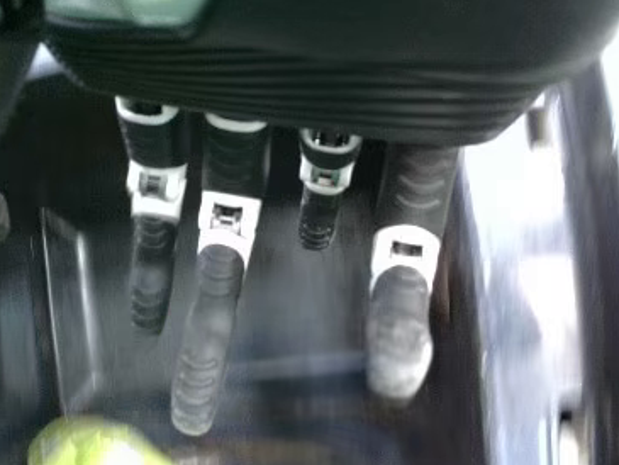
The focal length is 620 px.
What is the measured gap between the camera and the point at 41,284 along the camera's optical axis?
44.9 centimetres

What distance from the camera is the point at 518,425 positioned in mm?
178

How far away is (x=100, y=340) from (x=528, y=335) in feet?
1.271

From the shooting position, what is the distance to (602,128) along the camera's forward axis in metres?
0.159

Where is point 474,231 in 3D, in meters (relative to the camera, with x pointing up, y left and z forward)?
(0.000, -0.050, 0.185)

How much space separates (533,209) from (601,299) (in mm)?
34

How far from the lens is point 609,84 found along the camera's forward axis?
0.509 ft

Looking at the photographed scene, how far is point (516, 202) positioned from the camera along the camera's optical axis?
0.183m

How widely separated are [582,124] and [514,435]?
0.311ft

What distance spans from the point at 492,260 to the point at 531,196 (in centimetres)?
2.3

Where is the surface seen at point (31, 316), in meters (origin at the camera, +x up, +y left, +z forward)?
(-0.064, 0.211, 0.440)

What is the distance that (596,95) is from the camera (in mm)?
161

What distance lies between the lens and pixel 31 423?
1.381 feet

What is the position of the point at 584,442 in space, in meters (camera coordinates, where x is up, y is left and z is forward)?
(-0.064, -0.085, 0.174)

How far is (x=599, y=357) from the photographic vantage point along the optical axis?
0.170m

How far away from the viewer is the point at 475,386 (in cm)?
18.6
